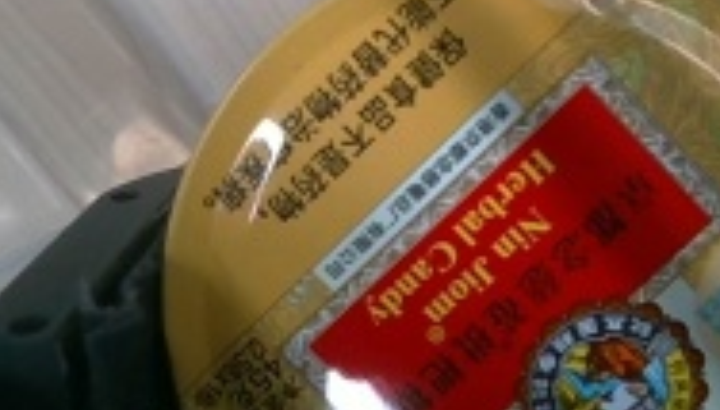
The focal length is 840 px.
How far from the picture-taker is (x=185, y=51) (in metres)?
0.149

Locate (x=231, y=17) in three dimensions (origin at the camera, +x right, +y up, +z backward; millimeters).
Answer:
(-22, 33, -147)

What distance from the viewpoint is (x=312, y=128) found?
2.71 inches

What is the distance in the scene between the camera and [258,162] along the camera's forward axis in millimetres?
70

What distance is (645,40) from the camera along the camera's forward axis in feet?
0.214

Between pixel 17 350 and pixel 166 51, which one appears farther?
pixel 166 51

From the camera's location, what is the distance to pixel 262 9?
0.481ft

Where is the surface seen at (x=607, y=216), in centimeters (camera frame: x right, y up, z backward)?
(2.0, -0.1, -6.7)

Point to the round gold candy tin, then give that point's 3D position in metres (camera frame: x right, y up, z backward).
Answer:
(526, 277), at (0.014, -0.006, -0.068)

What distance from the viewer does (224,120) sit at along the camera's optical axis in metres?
0.072

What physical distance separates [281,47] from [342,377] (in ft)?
0.092

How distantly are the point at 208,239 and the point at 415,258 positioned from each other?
0.018 metres

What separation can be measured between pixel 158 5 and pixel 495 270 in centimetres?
10.0

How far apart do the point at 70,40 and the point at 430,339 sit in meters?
0.105

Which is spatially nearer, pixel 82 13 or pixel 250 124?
pixel 250 124

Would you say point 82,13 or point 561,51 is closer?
point 561,51

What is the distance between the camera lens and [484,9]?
6.6 centimetres

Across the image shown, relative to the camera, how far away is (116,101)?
0.494 feet
